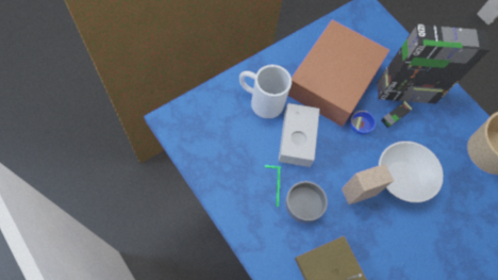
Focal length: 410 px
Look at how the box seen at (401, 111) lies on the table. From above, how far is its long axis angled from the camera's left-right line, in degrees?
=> Roughly 38 deg
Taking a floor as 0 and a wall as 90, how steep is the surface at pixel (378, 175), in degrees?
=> Roughly 0 deg
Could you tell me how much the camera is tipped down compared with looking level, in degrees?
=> Roughly 65 deg
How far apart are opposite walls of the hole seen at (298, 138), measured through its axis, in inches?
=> Roughly 1.3 inches
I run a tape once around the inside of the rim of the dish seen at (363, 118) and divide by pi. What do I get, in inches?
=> Roughly 1.8 inches
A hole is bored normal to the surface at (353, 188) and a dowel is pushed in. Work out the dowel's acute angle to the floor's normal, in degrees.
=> Roughly 90 deg
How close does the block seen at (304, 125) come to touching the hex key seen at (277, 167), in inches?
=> Roughly 0.4 inches
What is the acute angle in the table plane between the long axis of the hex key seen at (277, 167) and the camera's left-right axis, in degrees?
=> Roughly 86 deg
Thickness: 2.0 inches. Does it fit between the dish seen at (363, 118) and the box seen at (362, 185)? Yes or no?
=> Yes
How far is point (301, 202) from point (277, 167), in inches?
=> Roughly 3.4 inches
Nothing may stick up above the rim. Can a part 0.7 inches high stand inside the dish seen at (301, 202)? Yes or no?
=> Yes
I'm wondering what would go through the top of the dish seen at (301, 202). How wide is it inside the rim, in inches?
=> Roughly 2.8 inches
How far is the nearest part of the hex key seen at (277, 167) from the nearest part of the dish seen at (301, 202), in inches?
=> Roughly 0.5 inches
